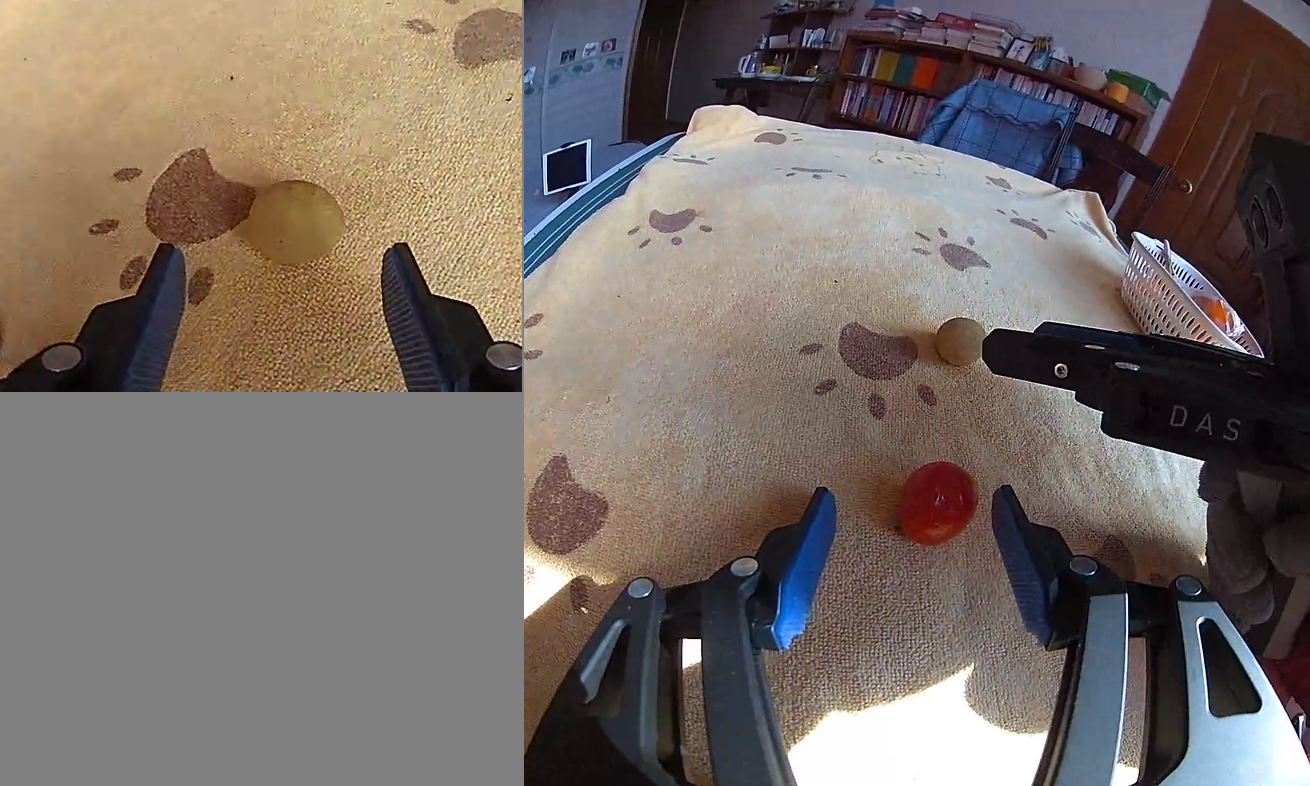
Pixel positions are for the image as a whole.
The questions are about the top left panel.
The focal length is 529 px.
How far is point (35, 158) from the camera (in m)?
0.224
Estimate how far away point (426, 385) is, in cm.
8.0
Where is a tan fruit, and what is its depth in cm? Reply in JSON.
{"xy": [294, 220], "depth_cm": 15.9}
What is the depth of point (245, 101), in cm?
21.9
